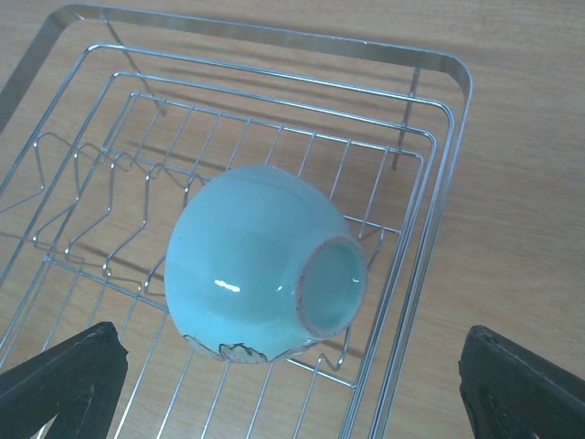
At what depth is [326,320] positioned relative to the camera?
176mm

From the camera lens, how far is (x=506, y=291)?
0.255 meters

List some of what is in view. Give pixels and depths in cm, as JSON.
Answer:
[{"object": "mint bowl", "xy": [260, 261], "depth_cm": 16.7}]

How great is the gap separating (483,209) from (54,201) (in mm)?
397

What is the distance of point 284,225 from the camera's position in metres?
0.175

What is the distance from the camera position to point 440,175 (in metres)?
0.178

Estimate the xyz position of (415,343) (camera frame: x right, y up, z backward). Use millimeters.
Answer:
(90, -91, -257)

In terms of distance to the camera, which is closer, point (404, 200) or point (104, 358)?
point (104, 358)

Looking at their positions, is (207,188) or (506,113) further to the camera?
(506,113)

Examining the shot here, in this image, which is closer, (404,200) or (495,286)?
(495,286)

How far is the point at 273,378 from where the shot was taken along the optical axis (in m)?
0.270

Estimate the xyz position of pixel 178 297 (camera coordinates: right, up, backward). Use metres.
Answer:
(-0.055, -0.040, -0.177)

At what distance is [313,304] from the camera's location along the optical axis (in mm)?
170

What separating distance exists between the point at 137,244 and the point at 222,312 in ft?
0.625

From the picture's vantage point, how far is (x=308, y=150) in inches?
12.56

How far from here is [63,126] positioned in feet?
1.277

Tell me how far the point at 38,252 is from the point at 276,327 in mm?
298

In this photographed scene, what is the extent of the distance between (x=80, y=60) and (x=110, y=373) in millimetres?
300
